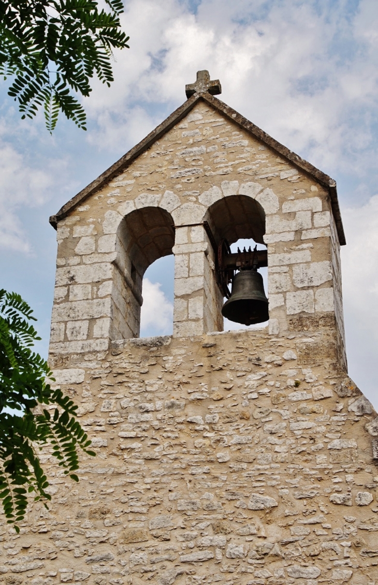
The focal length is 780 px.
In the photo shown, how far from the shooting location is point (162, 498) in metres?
6.05

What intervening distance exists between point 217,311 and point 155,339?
3.04 ft

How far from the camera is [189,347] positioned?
6.70 m

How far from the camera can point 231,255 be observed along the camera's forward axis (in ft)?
25.3

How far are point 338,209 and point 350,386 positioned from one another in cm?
193

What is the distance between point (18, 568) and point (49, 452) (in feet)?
3.13

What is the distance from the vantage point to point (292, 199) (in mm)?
7184

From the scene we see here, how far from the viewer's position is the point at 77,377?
6.78 m

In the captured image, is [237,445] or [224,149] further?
[224,149]

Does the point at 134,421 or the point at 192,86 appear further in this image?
the point at 192,86

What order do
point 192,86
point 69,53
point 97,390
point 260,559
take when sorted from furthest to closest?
point 192,86 → point 97,390 → point 260,559 → point 69,53

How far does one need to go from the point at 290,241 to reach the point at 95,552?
311cm

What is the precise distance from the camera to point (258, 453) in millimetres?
6082

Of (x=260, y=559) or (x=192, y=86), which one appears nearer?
(x=260, y=559)

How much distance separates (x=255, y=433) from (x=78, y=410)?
60.8 inches

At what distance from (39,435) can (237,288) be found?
4.00 m

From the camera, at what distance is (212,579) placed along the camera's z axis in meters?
5.62

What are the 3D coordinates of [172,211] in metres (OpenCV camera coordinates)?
(-0.15, -0.76, 7.40)

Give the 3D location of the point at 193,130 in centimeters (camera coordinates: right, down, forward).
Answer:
(4, -164, 789)

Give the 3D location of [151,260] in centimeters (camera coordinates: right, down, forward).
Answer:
(-39, -33, 813)

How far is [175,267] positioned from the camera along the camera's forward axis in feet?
23.5

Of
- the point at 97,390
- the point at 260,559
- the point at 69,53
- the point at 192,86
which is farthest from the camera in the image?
the point at 192,86

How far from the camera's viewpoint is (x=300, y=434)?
6090 mm
